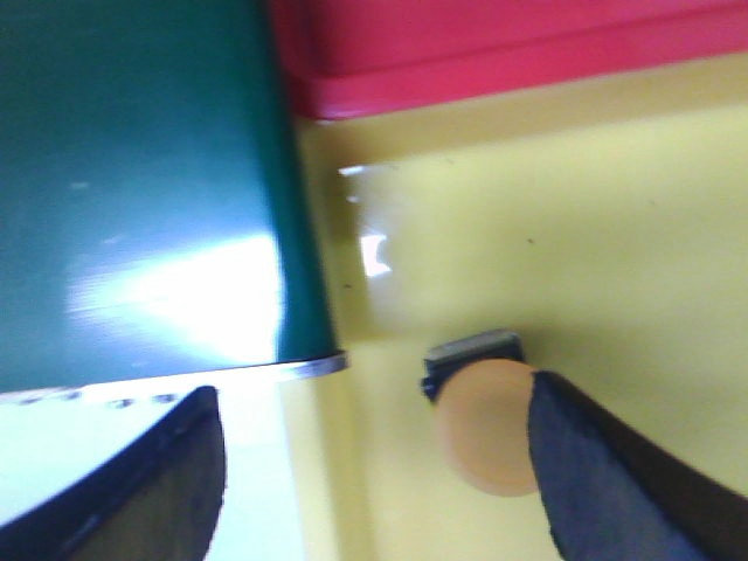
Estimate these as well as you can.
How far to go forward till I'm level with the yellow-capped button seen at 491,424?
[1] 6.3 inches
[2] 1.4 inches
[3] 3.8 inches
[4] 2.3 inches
2
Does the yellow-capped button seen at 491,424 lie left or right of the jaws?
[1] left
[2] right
2
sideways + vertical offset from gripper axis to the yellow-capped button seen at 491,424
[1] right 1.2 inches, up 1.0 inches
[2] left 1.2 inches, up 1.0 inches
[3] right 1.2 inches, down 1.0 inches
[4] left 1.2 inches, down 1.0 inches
3
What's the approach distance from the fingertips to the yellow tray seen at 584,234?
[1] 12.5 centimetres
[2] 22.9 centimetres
1
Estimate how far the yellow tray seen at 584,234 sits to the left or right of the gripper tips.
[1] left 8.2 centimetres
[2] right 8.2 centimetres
2
